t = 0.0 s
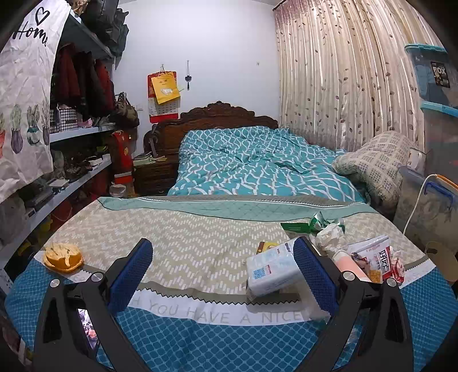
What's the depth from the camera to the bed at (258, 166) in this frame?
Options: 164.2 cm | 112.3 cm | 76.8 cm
112.3 cm
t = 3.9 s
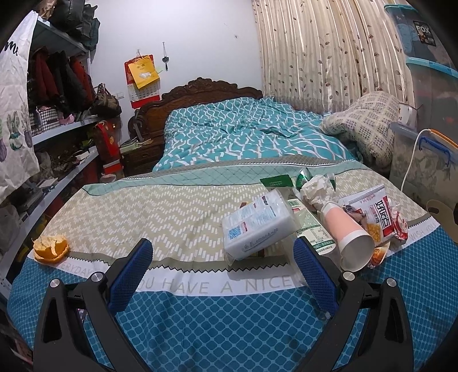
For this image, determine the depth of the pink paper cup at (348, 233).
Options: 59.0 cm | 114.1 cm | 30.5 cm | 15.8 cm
15.8 cm
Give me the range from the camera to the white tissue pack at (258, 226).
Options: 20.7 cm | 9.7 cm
20.7 cm
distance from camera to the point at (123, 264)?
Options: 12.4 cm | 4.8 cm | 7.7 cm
7.7 cm
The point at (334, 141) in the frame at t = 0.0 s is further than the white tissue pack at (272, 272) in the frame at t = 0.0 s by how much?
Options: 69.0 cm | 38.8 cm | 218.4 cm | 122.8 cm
122.8 cm
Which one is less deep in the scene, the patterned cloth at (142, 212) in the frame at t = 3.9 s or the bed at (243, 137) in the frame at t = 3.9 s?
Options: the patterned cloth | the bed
the patterned cloth
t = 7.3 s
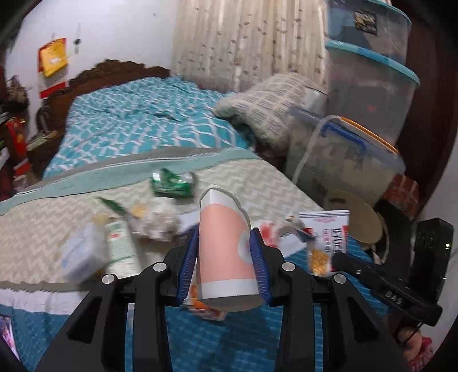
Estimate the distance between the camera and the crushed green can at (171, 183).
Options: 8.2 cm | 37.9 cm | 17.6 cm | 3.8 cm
37.9 cm
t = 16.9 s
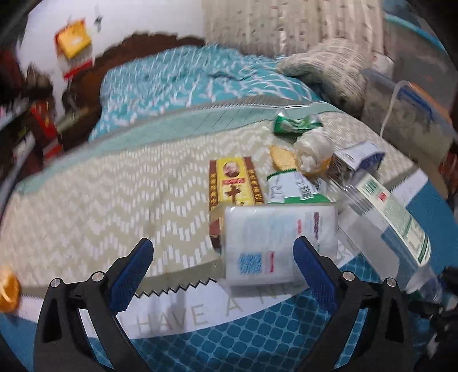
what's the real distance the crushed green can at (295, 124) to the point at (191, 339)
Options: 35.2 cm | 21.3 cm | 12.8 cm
35.2 cm
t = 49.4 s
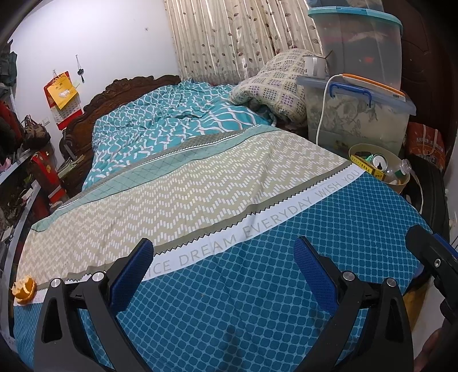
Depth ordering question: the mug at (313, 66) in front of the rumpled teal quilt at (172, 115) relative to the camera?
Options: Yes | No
Yes
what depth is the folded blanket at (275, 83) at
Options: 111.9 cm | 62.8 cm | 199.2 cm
62.8 cm
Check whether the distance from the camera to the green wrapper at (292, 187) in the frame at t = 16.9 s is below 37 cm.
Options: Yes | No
Yes
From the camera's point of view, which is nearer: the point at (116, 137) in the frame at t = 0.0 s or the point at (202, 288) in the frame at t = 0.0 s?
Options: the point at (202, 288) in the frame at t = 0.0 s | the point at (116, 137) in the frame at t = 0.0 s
the point at (202, 288) in the frame at t = 0.0 s
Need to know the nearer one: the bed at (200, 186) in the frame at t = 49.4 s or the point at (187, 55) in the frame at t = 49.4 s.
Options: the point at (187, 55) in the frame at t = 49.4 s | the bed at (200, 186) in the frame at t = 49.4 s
the bed at (200, 186) in the frame at t = 49.4 s
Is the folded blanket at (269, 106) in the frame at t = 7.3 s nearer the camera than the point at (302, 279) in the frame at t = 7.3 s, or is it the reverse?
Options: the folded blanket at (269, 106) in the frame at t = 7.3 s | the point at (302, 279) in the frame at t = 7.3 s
the point at (302, 279) in the frame at t = 7.3 s
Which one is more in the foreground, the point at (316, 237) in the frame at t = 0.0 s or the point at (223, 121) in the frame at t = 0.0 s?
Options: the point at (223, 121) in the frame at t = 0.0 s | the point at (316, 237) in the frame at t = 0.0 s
the point at (316, 237) in the frame at t = 0.0 s
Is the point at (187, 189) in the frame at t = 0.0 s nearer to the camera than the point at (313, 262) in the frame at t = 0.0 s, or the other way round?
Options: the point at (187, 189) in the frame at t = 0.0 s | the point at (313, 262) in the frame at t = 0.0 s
the point at (313, 262) in the frame at t = 0.0 s
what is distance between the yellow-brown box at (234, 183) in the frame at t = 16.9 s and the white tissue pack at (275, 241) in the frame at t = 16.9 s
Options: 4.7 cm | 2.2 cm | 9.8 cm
9.8 cm
